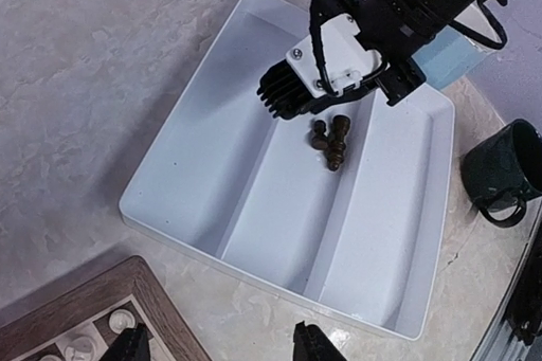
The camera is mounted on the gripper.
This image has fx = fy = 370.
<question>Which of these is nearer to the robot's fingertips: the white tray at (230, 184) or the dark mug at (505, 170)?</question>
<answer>The white tray.</answer>
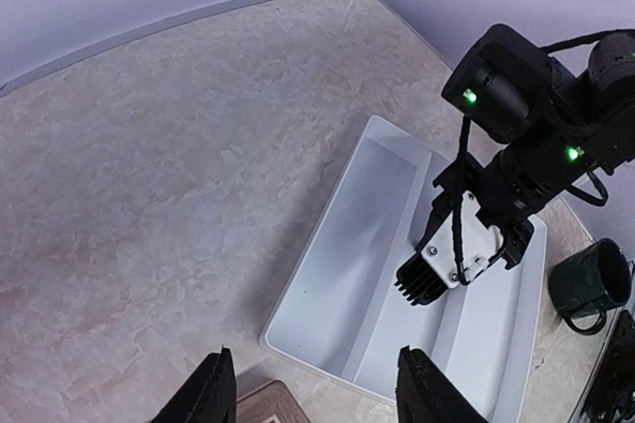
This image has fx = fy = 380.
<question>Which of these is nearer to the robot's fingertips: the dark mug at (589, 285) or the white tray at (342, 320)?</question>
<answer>The white tray.</answer>
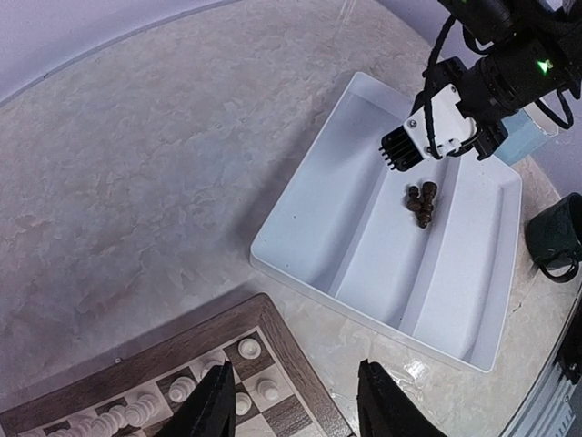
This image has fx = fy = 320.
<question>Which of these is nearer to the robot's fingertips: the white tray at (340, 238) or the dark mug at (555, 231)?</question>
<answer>The white tray.</answer>
